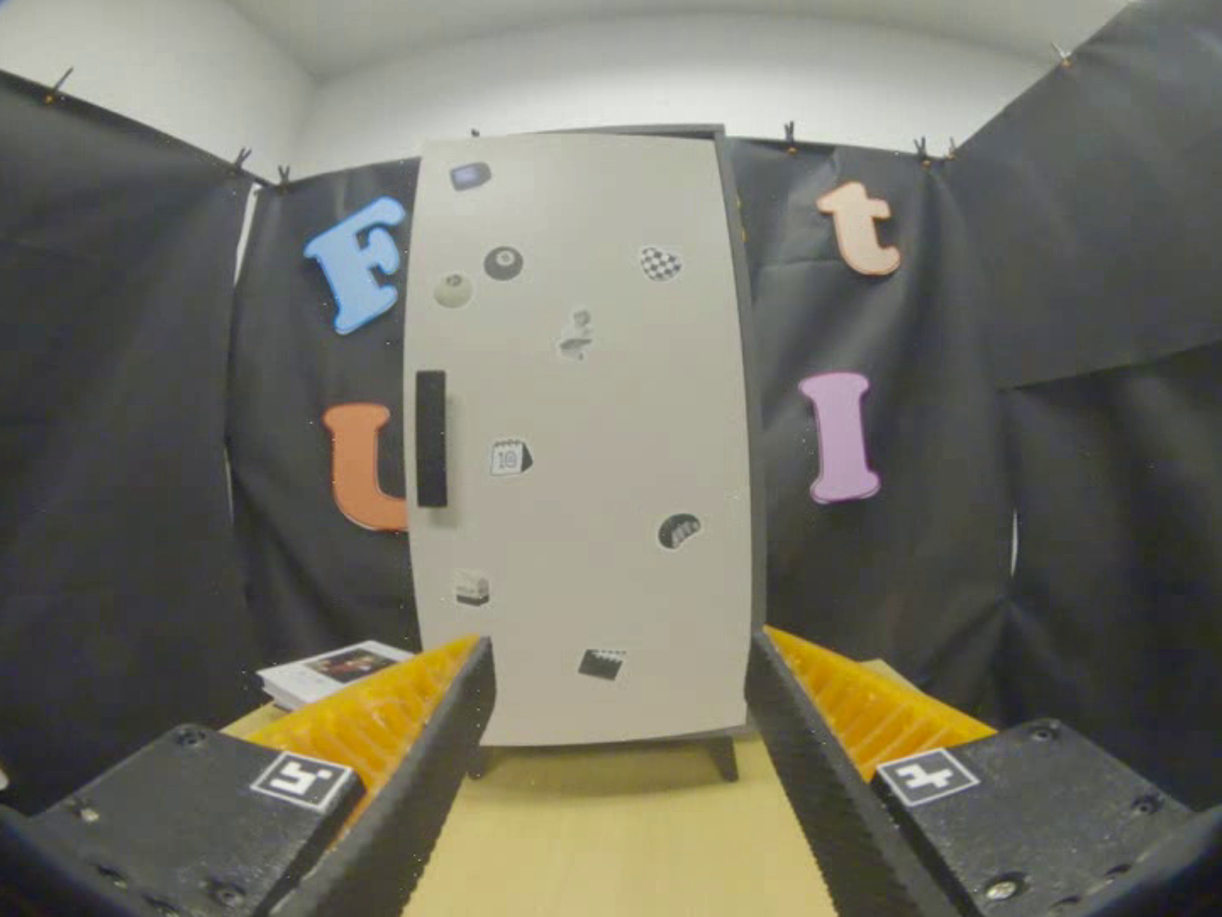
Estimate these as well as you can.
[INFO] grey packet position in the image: no grey packet visible
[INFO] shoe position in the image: not found
[INFO] pixel of the black vertical handle: <431, 439>
[INFO] the tall white shoe cabinet real width: 28.7 cm
